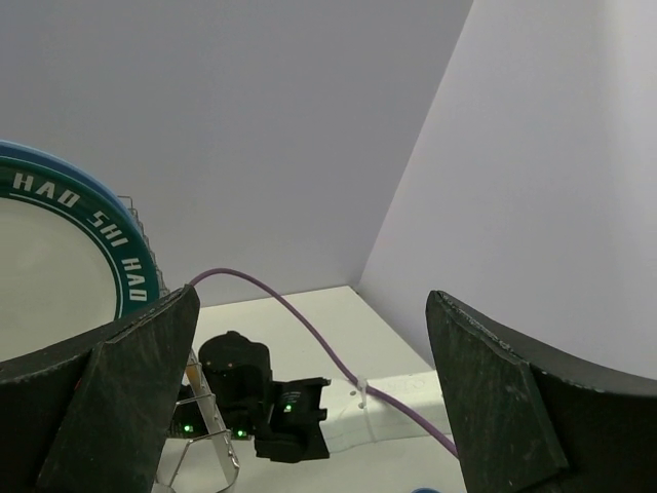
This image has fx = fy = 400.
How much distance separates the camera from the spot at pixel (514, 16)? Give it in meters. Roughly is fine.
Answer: 0.84 meters.
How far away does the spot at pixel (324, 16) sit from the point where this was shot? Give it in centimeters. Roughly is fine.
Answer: 72 centimeters.
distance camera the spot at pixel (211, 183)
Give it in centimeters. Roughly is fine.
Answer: 78 centimeters.
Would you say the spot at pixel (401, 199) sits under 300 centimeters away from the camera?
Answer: Yes.
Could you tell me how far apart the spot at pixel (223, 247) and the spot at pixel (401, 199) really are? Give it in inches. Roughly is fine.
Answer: 20 inches.
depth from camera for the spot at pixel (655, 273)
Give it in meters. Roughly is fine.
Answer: 0.68 meters.
